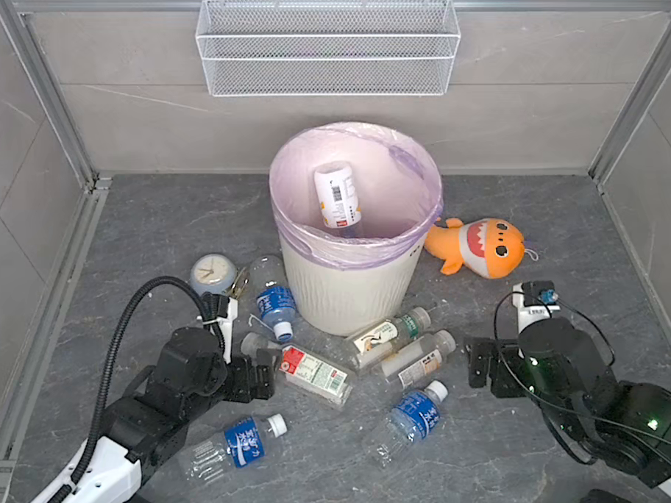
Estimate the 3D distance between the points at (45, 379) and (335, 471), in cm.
52.2
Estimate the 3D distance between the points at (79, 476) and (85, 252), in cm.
66.6
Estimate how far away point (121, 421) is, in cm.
58.1
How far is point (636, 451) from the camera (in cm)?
49.1
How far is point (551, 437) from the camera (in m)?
0.864
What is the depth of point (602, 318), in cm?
100.1
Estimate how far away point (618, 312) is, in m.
1.011
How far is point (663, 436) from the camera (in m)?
0.490
